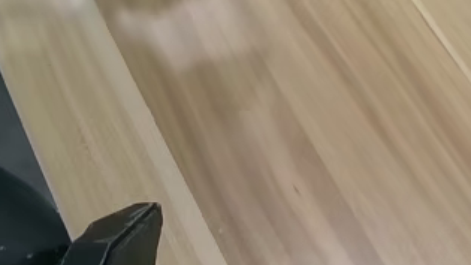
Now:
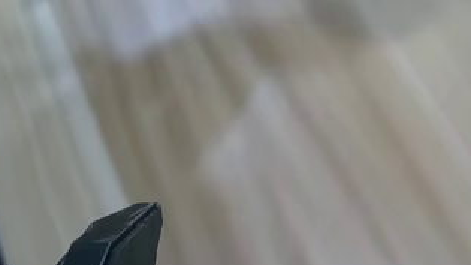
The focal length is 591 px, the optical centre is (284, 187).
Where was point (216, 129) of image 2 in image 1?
[220, 30]
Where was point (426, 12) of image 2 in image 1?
out of view
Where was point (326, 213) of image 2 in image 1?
[326, 101]
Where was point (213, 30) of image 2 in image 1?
out of view
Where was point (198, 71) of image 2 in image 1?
out of view
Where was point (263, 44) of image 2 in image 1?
out of view
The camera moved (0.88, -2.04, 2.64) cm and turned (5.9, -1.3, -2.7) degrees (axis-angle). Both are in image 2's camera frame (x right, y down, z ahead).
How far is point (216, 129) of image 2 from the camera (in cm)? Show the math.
In image 1: (220, 30)
Lens distortion: small
With the camera's turn undone = (220, 30) rotated by (-5.9, 1.3, 2.7) degrees = (241, 91)
Shift in y = 91 - 129 = -38 px
Pixels from centre = 91 - 187 = -96 px
Depth = (focal length * move down - pixels from centre * move ahead) / shift = (591 * (-2.04) - (-96) * 2.64) / (-38) = (-1205.64 - (-253.44)) / (-38) = -952.2 / (-38) = 25.1 cm
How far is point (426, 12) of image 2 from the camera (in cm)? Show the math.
In image 1: out of view, so can't triangulate
Depth ~ 27.9 cm
